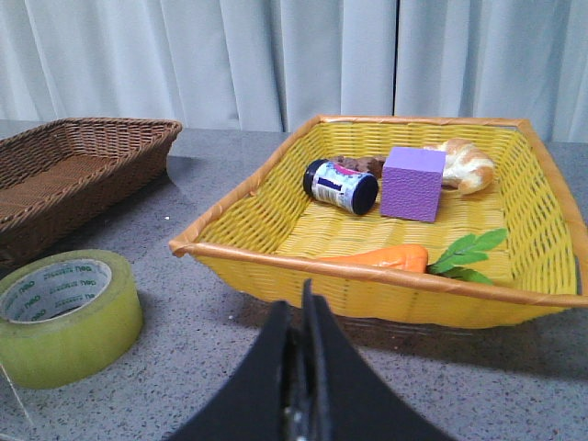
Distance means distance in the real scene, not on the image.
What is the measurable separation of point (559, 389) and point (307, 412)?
27.5 cm

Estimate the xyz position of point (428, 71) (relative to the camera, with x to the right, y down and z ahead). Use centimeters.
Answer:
(21.3, -21.5, 70.6)

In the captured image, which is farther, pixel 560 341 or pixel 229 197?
pixel 229 197

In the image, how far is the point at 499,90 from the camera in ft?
2.258

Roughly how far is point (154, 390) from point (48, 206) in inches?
9.23

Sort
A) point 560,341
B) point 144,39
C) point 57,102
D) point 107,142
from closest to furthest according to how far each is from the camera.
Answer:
point 560,341 → point 107,142 → point 144,39 → point 57,102

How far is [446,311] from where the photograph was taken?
30.8 centimetres

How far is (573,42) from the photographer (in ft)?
2.081

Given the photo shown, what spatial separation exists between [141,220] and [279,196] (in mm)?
176

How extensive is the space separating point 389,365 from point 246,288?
121 mm

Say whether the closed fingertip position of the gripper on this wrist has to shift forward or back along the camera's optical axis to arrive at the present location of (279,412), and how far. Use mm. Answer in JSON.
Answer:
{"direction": "back", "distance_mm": 48}

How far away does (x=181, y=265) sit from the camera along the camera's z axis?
1.508ft

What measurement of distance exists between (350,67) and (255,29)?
0.167m

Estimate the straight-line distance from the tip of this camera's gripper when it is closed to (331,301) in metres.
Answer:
0.224

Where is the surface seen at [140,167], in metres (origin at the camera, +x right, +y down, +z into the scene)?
(-0.197, -0.055, 0.593)

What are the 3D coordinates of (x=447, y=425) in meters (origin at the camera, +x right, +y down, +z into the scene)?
(0.097, 0.134, 0.283)

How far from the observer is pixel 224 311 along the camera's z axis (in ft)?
1.282

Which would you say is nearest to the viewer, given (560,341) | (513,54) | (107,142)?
(560,341)

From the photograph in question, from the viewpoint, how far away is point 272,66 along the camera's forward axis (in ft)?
2.544

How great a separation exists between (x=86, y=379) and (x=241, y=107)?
0.583 m

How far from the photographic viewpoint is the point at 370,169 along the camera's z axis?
1.831 feet

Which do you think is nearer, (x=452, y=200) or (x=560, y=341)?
(x=560, y=341)

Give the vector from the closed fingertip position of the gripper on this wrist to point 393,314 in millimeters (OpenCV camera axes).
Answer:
(71, 44, 213)

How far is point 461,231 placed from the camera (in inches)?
18.44

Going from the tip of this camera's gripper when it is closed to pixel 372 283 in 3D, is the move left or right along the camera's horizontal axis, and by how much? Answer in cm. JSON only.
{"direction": "right", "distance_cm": 5.1}

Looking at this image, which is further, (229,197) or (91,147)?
(91,147)

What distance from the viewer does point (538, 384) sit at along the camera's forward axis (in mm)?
306
